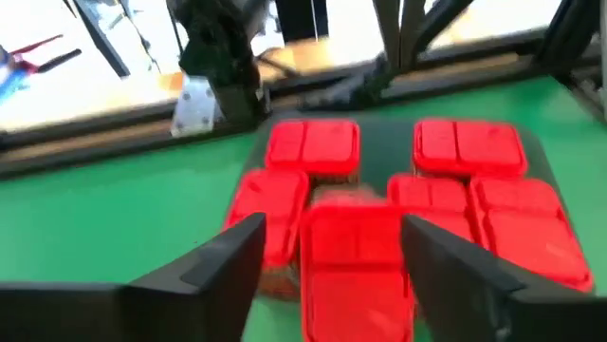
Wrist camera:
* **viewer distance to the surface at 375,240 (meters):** 0.144
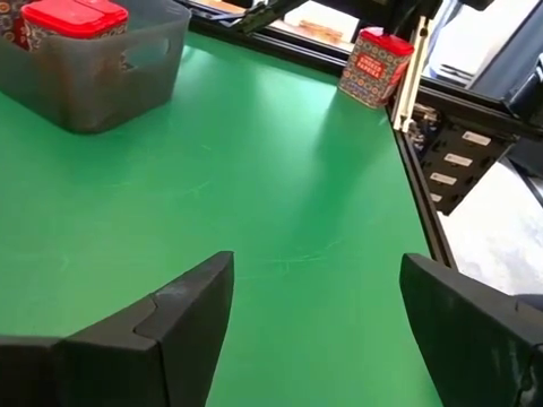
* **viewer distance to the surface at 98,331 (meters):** 0.062
